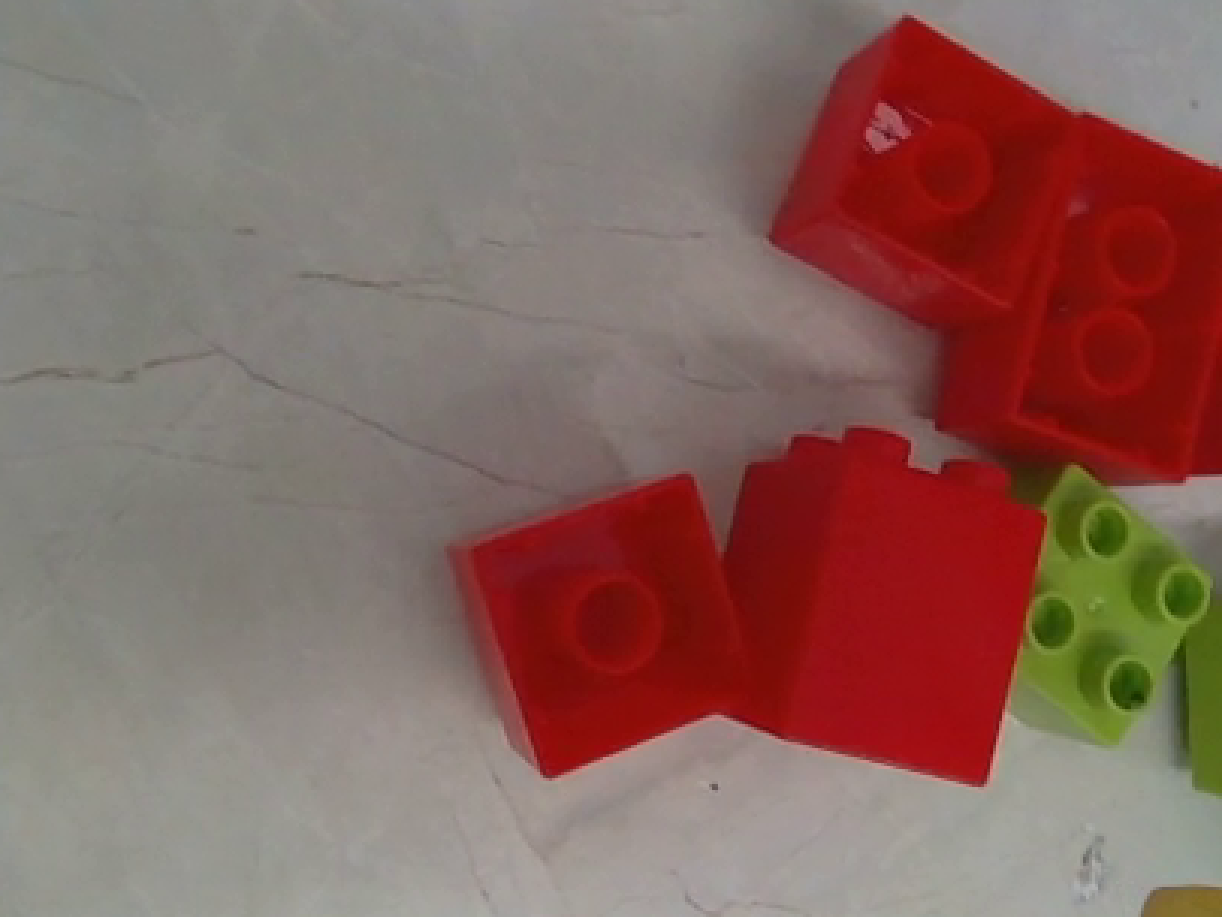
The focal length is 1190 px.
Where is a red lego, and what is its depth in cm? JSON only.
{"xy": [924, 194], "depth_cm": 16.6}
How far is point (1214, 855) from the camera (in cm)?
20.3
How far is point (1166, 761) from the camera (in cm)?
20.0
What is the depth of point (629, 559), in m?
0.16
